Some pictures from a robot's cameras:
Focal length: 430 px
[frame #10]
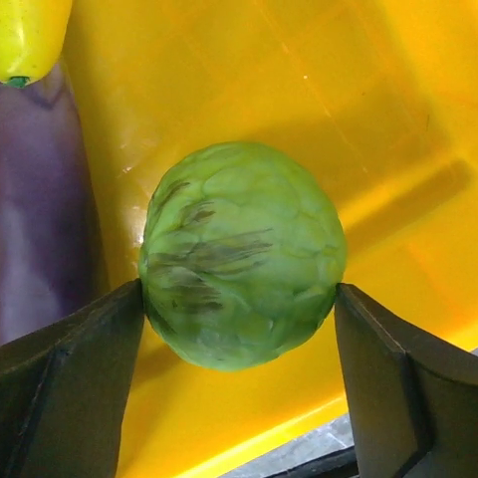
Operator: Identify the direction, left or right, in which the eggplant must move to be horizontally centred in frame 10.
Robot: right
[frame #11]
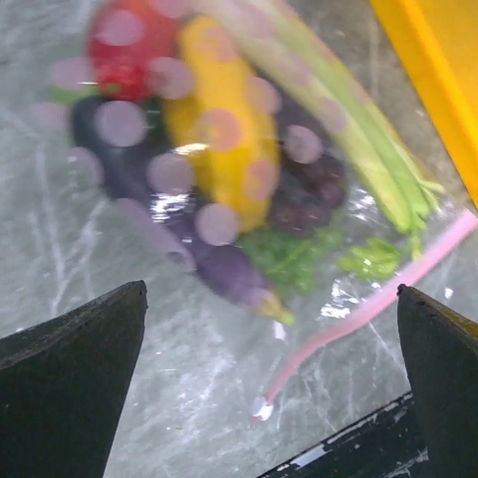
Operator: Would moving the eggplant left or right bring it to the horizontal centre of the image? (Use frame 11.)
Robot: right
